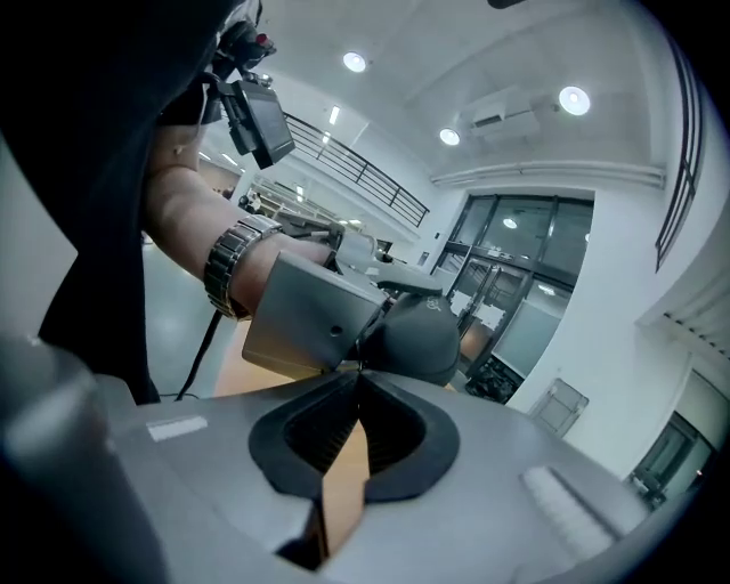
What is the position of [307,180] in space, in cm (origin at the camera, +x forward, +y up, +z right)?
(418.8, 289.4, -150.3)

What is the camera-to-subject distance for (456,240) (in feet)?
14.300

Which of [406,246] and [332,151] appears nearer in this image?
[332,151]

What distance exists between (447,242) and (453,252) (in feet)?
1.318

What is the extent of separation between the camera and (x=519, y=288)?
2.595m

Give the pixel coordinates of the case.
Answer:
(421,337)

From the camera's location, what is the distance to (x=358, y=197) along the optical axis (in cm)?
436.6

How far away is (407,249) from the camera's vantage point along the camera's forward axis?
546.8 centimetres

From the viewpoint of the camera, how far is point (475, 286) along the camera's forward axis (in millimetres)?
3436

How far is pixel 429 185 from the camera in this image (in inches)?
197.18

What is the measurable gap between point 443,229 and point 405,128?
3080mm

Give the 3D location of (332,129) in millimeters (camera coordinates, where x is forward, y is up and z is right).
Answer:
(4087, 4715, -895)

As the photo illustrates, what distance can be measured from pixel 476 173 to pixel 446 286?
10.118ft

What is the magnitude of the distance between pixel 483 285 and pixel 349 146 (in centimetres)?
503.5

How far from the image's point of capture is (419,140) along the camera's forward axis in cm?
395.3

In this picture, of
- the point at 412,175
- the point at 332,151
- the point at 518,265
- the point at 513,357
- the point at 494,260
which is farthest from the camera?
the point at 412,175

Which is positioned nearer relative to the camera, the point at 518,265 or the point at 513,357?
the point at 513,357

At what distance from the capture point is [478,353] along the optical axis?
9.396 ft
